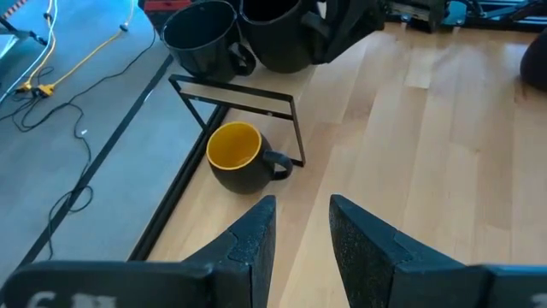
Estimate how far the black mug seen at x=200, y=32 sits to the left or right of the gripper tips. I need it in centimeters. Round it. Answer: left by 12 centimeters
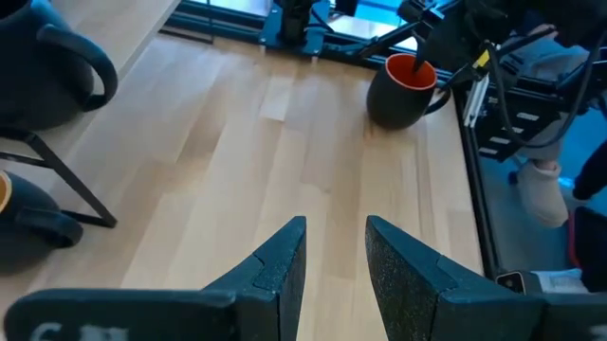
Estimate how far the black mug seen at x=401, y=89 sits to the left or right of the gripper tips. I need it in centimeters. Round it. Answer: right by 13 centimeters
